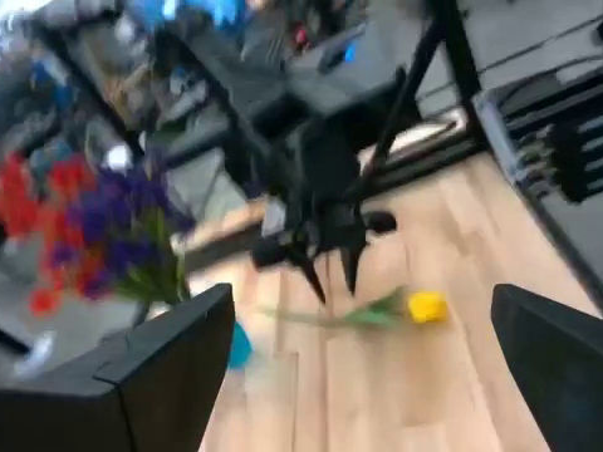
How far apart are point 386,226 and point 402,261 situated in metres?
0.115

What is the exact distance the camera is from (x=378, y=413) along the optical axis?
1.467 ft

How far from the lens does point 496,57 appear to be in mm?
2687

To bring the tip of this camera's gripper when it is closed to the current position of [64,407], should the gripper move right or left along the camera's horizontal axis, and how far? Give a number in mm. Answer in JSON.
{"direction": "left", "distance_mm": 46}

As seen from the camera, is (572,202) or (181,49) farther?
(572,202)

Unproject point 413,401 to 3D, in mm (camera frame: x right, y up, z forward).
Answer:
(124, -193, 436)

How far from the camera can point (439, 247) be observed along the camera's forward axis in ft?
1.905

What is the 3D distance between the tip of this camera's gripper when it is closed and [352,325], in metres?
0.469

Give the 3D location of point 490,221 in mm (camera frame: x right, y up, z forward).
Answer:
(272, 6, 567)

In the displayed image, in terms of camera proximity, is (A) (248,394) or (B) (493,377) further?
(A) (248,394)

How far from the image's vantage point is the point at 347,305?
589mm

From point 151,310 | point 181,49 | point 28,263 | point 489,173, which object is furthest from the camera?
point 28,263

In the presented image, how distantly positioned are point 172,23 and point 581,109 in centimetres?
63.6

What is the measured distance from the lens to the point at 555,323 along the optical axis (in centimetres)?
7.7

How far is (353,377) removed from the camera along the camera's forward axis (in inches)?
19.61

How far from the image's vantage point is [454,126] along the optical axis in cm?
77.7

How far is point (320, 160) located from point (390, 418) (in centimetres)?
29.0

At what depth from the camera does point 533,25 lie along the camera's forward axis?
275.0cm

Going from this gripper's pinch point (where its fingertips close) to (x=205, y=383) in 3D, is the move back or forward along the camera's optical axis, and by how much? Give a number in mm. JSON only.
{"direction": "back", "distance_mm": 20}

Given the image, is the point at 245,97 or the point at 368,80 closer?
the point at 245,97

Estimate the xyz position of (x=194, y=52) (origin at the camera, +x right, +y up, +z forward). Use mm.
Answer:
(-137, 224, 534)

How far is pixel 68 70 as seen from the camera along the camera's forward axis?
107.4cm

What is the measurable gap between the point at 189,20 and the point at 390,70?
1.929ft

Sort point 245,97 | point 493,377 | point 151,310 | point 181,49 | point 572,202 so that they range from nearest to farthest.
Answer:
point 493,377, point 245,97, point 181,49, point 572,202, point 151,310

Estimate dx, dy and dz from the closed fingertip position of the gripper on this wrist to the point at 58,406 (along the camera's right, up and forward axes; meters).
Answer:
(-0.046, -0.001, -0.060)

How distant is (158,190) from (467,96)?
48.4cm

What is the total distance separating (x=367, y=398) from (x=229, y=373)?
236 mm
